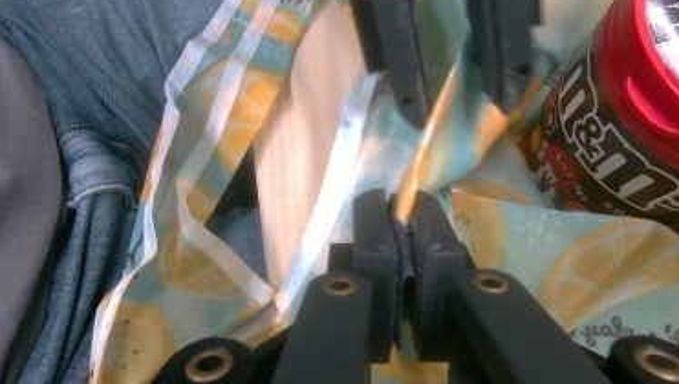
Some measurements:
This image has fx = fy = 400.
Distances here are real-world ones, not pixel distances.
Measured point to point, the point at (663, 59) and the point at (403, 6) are 5.3 cm apart.
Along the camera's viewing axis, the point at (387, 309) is 7.4 cm out.
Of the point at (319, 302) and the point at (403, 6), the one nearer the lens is the point at (319, 302).
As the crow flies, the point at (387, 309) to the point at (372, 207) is 2.6 cm.
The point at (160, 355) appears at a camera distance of 9.2 cm.
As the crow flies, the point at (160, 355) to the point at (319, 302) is 5.1 cm.
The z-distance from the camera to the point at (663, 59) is 7.6 cm.
